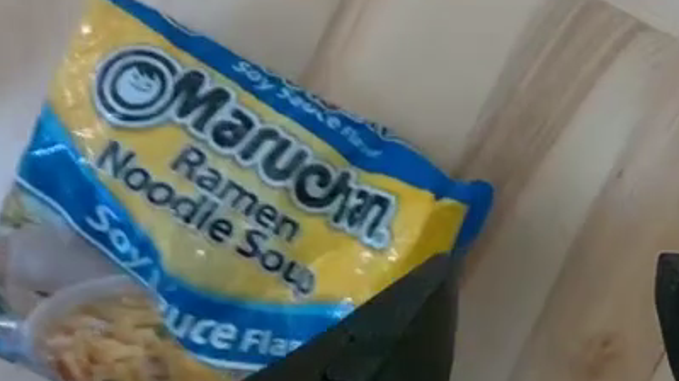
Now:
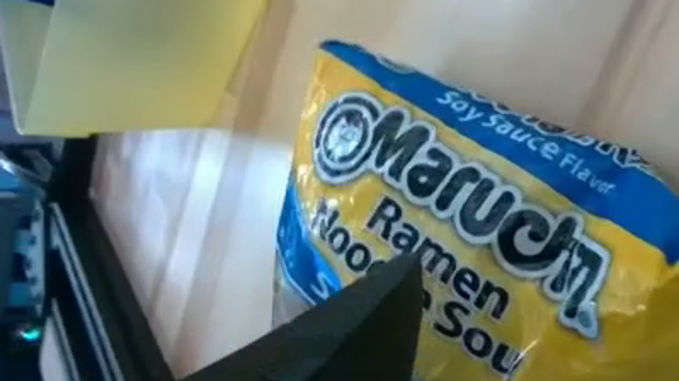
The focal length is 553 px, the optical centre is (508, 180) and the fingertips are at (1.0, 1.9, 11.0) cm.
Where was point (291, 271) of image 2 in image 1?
[65, 204]
